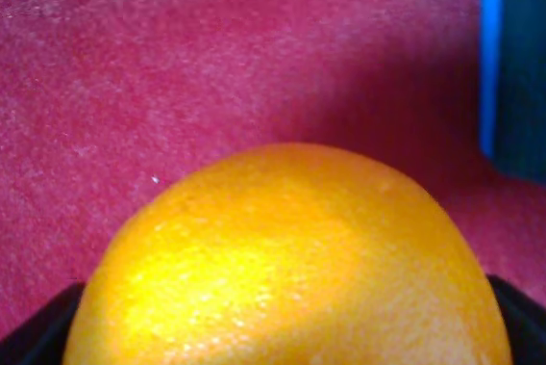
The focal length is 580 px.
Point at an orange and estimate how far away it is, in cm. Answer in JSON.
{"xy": [294, 273], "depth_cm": 7.8}
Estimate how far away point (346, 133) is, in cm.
21.8
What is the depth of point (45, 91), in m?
0.211
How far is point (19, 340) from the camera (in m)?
0.096
